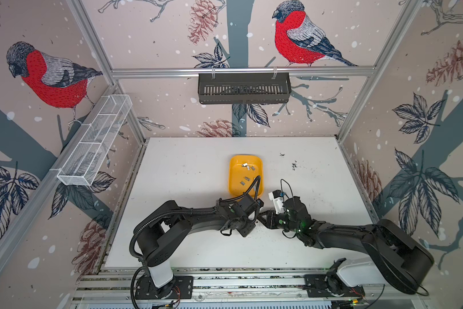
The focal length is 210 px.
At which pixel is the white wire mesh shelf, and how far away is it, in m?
(95, 137), 0.806 m
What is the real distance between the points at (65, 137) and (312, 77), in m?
1.050
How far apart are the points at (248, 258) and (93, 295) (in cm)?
57.3
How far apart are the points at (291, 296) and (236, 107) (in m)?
0.877
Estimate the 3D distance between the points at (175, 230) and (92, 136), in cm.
57.7
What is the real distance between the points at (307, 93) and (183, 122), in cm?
68.5
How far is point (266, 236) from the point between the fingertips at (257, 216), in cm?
9.4
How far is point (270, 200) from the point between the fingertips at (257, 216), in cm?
9.8
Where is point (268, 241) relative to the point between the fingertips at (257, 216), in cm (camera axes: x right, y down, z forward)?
4.4, 10.2, -1.0
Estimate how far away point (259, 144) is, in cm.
122.1
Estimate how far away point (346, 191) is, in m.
1.005
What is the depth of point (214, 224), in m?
0.594
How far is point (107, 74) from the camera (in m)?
0.931
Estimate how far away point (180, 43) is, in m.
0.888
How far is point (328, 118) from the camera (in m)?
1.177
